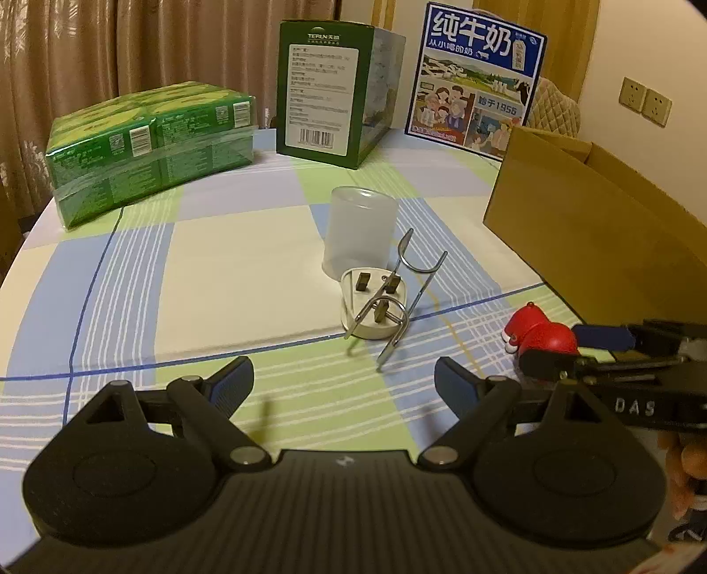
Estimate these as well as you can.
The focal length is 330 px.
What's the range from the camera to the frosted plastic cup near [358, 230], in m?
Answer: 0.240 meters
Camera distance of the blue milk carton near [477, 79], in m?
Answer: 0.489 meters
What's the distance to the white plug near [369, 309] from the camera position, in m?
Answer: 0.220 meters
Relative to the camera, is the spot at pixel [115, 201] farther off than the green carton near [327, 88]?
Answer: No
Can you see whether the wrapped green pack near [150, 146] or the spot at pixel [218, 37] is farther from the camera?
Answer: The spot at pixel [218, 37]
